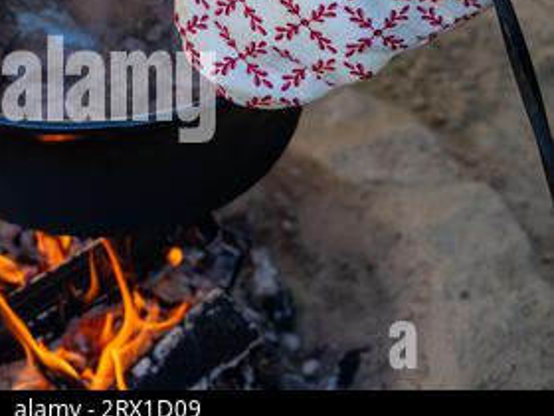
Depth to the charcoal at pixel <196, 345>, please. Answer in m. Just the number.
1.19
